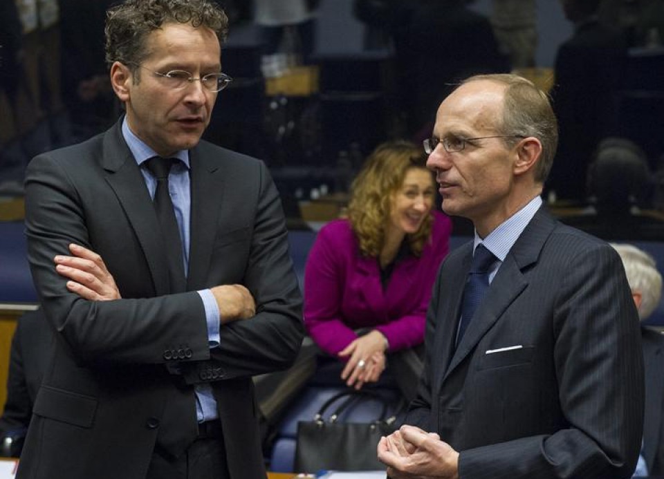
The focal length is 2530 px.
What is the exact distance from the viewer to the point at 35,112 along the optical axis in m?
10.9

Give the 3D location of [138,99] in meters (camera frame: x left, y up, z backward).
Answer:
(0.37, 0.27, -4.79)

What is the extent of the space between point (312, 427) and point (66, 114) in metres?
3.08

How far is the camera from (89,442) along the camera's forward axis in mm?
4535

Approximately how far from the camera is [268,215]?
16.6 feet

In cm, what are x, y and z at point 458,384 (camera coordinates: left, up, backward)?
(-21, -25, -427)

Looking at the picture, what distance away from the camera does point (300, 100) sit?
10.5 metres

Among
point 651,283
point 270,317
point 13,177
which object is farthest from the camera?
point 13,177

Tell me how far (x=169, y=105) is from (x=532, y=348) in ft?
3.37

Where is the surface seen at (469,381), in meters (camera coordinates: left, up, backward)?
(-0.23, -0.24, -4.18)

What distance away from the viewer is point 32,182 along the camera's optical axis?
4.82m

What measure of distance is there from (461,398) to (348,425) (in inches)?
156

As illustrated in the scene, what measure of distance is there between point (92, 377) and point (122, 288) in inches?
9.4

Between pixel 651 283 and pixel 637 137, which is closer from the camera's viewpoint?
pixel 651 283

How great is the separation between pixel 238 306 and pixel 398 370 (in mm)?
4034

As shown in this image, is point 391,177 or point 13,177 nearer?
point 391,177

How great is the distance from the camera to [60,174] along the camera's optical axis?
4742 millimetres

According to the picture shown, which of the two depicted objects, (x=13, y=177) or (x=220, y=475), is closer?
(x=220, y=475)

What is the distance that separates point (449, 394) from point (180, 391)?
22.5 inches

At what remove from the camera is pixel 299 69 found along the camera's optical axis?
10391mm

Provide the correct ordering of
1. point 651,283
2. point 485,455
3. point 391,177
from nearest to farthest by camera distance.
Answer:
point 485,455 < point 651,283 < point 391,177

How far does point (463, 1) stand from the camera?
9.93m

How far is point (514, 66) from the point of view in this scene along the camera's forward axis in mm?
9875
